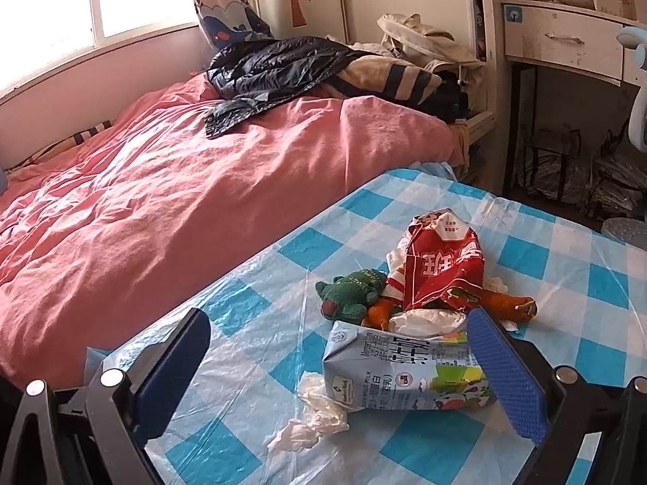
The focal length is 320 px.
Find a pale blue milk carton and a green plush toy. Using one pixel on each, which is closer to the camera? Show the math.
Pale blue milk carton: at (404, 372), depth ~ 18.2 cm
Green plush toy: at (353, 290), depth ~ 27.1 cm
Comparison: 18.2 < 27.1
Closer to the camera: pale blue milk carton
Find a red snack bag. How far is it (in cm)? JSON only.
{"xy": [440, 269], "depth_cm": 29.5}
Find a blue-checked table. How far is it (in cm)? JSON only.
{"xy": [593, 290], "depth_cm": 24.6}
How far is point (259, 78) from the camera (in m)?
0.807
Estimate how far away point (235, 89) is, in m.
0.967
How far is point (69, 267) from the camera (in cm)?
30.7
